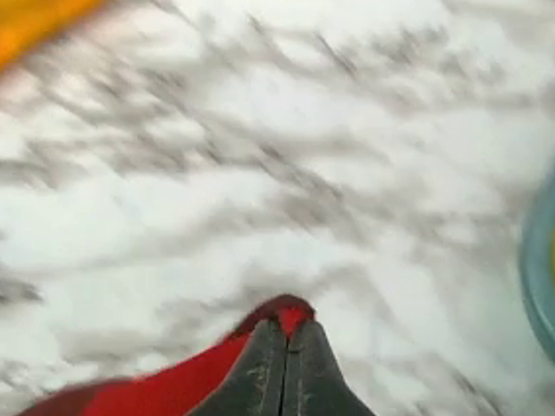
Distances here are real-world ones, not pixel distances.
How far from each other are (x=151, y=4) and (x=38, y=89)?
0.111 metres

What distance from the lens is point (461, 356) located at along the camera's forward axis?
460mm

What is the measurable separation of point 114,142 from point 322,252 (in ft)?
0.545

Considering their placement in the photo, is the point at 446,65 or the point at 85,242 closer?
the point at 85,242

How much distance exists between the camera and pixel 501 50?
57.8 cm

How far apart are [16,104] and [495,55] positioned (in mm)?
352

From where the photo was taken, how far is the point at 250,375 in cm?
11.4

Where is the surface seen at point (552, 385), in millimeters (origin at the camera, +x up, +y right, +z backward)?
(-107, 165, -449)

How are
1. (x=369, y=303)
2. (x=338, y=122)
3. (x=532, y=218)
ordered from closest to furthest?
(x=532, y=218)
(x=369, y=303)
(x=338, y=122)

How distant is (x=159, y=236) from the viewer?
0.505 metres

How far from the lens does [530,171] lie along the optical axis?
524 mm

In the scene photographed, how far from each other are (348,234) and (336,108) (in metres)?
0.102

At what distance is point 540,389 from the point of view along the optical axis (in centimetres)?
44.8

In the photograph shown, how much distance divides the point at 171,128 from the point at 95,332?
0.155 metres

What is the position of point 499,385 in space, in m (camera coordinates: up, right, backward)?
(-0.106, 0.133, -0.450)

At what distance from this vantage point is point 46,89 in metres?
0.567

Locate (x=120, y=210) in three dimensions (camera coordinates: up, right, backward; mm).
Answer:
(-2, -103, -516)

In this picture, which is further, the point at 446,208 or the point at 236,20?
the point at 236,20

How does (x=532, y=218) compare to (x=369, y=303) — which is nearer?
(x=532, y=218)

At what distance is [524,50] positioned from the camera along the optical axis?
1.898 ft

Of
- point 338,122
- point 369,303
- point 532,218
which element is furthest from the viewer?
point 338,122

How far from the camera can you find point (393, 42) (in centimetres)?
58.4

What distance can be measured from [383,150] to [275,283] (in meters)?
0.125
